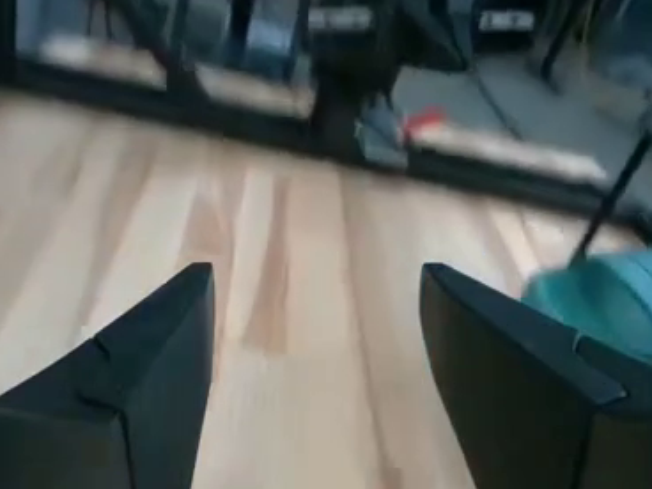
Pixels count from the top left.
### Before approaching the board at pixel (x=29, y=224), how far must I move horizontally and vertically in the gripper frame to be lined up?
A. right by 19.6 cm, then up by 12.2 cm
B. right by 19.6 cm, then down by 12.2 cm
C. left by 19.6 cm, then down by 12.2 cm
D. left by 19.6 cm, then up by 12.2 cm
C.

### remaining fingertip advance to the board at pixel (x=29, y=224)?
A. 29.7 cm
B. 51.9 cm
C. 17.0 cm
A.

